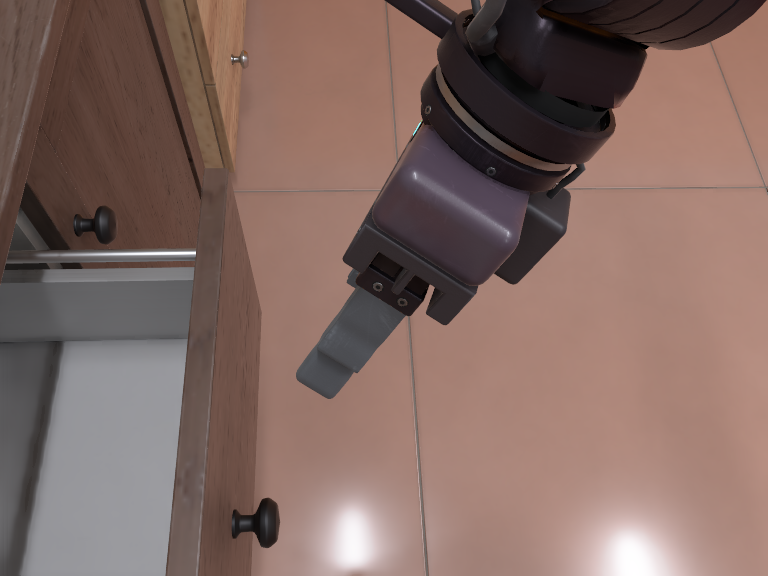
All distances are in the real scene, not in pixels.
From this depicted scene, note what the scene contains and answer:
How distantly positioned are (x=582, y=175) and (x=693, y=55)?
50.3 centimetres

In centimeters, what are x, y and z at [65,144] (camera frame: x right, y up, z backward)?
(-27.9, 12.6, -60.7)

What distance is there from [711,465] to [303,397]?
724 mm

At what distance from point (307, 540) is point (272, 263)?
524mm

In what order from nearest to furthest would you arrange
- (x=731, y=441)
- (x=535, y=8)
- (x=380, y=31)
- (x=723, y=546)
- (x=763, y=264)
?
(x=535, y=8)
(x=723, y=546)
(x=731, y=441)
(x=763, y=264)
(x=380, y=31)

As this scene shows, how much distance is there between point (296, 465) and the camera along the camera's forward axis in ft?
3.854

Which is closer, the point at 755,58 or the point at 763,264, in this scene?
the point at 763,264

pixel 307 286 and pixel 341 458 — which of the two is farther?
pixel 307 286

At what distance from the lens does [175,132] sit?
40.53 inches

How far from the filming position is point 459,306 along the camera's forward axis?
25.0cm

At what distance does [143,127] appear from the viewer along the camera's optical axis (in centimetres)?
85.7

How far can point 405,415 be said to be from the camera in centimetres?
122.6

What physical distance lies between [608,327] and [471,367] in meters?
0.284

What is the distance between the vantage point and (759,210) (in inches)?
58.43

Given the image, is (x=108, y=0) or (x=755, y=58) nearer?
(x=108, y=0)

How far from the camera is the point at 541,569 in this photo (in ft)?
3.660

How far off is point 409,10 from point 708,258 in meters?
1.343

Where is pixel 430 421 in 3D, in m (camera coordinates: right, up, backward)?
(0.082, -0.235, -1.224)

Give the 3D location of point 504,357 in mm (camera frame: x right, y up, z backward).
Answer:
(224, -129, -1290)

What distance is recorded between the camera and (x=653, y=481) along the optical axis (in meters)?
1.193

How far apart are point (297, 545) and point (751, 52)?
1.566 metres

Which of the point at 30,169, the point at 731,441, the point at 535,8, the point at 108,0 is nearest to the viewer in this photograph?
the point at 535,8

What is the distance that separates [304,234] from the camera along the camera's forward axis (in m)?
1.396
